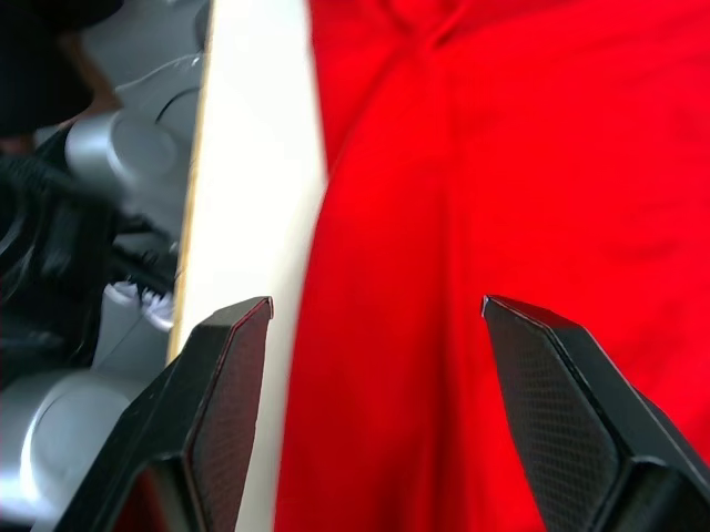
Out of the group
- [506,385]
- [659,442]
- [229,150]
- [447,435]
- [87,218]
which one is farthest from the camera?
[87,218]

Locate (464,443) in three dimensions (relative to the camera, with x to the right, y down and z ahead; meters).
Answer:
(0.037, 0.061, 0.144)

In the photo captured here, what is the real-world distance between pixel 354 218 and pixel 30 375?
240 millimetres

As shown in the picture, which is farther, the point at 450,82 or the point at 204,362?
the point at 450,82

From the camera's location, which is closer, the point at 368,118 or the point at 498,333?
the point at 498,333

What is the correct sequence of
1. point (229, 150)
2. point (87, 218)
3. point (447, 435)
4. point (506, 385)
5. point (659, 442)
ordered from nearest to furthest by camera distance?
point (659, 442), point (506, 385), point (447, 435), point (229, 150), point (87, 218)

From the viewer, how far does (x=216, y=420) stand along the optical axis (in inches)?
2.56

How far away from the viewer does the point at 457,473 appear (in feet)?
0.460

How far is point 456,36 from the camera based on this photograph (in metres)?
0.241

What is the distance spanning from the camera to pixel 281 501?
139 millimetres

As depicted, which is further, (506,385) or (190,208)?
(190,208)

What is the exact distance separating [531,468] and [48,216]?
304 millimetres

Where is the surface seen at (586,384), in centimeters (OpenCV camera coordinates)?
(3.5, 1.8, 6.4)

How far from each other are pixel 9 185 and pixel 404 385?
26.8cm

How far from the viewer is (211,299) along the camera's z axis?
0.536 ft

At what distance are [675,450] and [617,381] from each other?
0.011 m

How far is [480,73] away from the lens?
226 mm

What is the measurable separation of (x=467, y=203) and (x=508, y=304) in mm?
103

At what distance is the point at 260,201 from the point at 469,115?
0.365 ft

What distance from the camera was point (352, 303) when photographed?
17.0 centimetres

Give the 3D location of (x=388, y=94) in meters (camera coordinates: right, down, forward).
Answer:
(0.018, -0.086, 0.224)

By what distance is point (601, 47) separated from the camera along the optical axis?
233 millimetres

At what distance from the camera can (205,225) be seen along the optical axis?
176 mm
